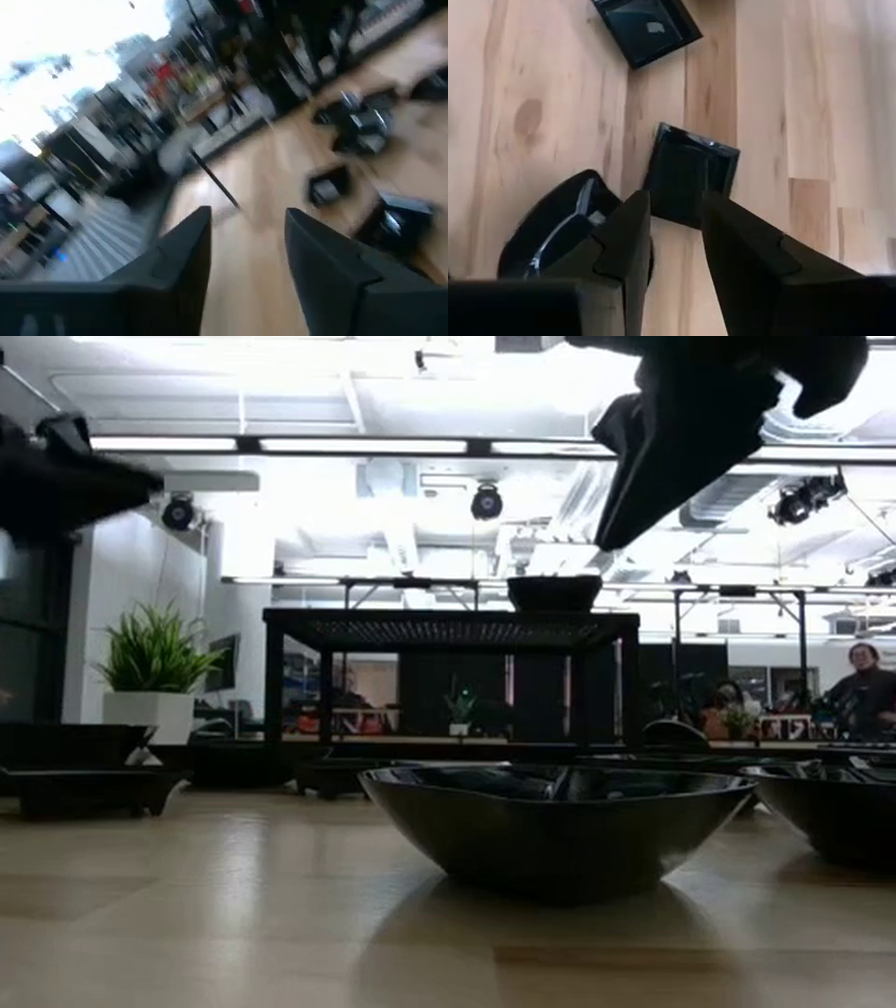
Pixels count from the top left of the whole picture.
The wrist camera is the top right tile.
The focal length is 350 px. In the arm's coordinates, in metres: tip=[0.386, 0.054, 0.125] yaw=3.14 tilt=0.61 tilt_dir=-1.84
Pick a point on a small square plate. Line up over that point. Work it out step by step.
Small square plate: at (692, 173)
Spot straight below the gripper: (626, 216)
Offset right in the picture ≈ 0.043 m
Offset up in the picture ≈ 0.028 m
Picture right, in the arm's axes = (cos(yaw), sin(yaw)) = (cos(3.14), sin(3.14)) = (-1.000, 0.002)
Picture up, in the arm's axes = (-sin(yaw), cos(yaw)) = (-0.002, -1.000)
Move = offset right × picture right + offset up × picture up = 0.043 × (-1.000, 0.002) + 0.028 × (-0.002, -1.000) = (-0.043, -0.028) m
Goal = tip + move = (0.386, 0.054) + (-0.043, -0.028) = (0.343, 0.026) m
Distance to move = √((-0.043)² + (-0.028)²) = 0.051 m
Lined up before the move (within 0.02 m)? 0.051 ≥ 0.02, so no
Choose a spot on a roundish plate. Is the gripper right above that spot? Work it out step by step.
Roundish plate: at (560, 231)
Spot straight below the gripper: (626, 216)
Offset right in the picture ≈ -0.043 m
Offset up in the picture ≈ -0.010 m
Picture right, in the arm's axes = (cos(yaw), sin(yaw)) = (cos(3.14), sin(3.14)) = (-1.000, 0.002)
Picture up, in the arm's axes = (-sin(yaw), cos(yaw)) = (-0.002, -1.000)
Move = offset right × picture right + offset up × picture up = -0.043 × (-1.000, 0.002) + (-0.010) × (-0.002, -1.000) = (0.043, 0.010) m
Goal = tip + move = (0.386, 0.054) + (0.043, 0.010) = (0.429, 0.064) m
Distance to move = √(0.043² + 0.010²) = 0.044 m
Lined up (within 0.02 m)? 0.044 ≥ 0.02, so no
